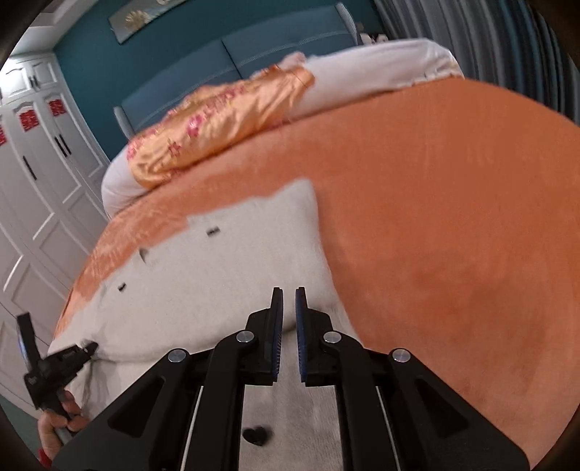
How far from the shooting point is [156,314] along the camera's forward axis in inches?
9.00

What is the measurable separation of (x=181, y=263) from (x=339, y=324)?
230 mm

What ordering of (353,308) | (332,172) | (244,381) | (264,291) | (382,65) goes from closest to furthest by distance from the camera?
(244,381) < (353,308) < (264,291) < (332,172) < (382,65)

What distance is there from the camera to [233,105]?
1.950ft

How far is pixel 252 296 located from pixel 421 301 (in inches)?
5.51

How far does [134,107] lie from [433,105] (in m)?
1.810

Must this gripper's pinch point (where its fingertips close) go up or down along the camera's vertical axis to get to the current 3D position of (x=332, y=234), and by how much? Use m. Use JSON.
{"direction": "up", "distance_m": 0.038}

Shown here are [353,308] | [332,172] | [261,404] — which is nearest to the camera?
[261,404]

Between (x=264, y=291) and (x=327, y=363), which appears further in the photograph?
(x=264, y=291)

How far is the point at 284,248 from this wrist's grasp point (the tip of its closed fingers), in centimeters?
9.3

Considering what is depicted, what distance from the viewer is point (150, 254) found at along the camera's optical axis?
34.8cm

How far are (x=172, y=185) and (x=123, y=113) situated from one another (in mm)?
1262

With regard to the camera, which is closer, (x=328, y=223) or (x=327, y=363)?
(x=327, y=363)

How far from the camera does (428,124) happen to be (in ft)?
1.075

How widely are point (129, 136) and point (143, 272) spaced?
5.196ft

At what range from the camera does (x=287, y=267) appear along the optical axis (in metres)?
0.200

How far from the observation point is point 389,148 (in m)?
0.307

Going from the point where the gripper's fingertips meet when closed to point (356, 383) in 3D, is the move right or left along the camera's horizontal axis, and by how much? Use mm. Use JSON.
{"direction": "right", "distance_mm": 19}

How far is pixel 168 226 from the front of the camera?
42.0cm

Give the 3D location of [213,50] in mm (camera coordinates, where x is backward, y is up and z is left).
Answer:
(-1073, 1271, 524)

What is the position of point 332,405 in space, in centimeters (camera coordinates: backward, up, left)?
(-10.5, -10.2, -2.6)

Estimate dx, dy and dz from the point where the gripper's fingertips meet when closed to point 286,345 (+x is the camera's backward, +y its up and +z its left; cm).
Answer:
(-2.1, -4.4, 0.4)

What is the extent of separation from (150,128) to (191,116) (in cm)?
25.2

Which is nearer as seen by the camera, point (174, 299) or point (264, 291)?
point (264, 291)

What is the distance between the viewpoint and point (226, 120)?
2.003 feet

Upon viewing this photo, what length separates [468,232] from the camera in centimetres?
15.6

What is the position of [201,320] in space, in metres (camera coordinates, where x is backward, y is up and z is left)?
(-0.197, -0.083, 0.088)
